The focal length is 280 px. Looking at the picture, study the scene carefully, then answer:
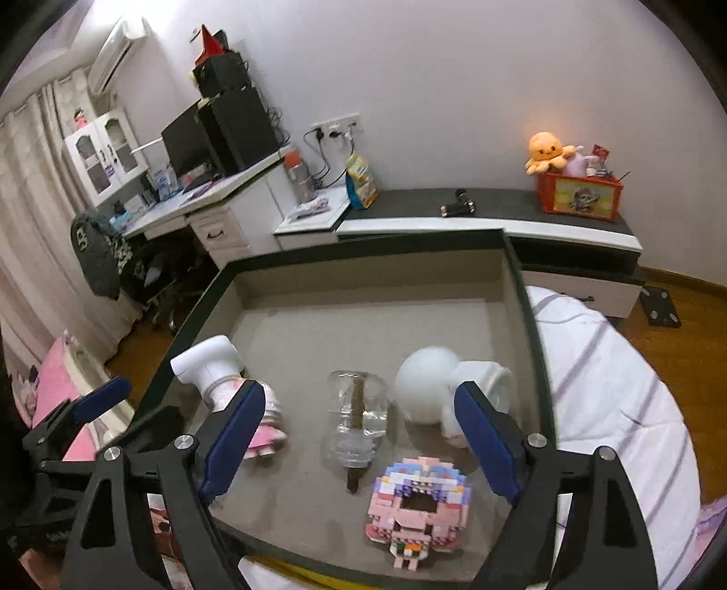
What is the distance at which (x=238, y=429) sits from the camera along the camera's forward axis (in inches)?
3.33

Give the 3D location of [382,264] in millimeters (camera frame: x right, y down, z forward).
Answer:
(21, -41, 246)

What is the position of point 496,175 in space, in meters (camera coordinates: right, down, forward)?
(0.578, -0.564, 0.966)

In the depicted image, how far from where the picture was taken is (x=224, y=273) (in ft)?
0.910

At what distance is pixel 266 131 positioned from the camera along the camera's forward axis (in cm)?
104.5

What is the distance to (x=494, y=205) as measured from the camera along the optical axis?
0.905m

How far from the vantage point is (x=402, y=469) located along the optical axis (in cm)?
12.9

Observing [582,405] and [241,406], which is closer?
[241,406]

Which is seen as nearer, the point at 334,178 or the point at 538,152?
the point at 538,152

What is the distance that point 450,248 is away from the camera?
0.220 meters

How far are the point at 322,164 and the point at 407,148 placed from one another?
1.383ft

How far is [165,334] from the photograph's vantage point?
1.641 m

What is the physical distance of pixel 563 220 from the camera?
748mm

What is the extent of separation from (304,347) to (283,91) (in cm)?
131.8

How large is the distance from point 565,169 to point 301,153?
1154 millimetres

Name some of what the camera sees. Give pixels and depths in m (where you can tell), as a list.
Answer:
- shallow grey tray (372, 281): 0.258 m
- clear glass jar (357, 420)

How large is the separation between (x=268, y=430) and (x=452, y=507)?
12.5cm

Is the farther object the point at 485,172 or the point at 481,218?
the point at 485,172
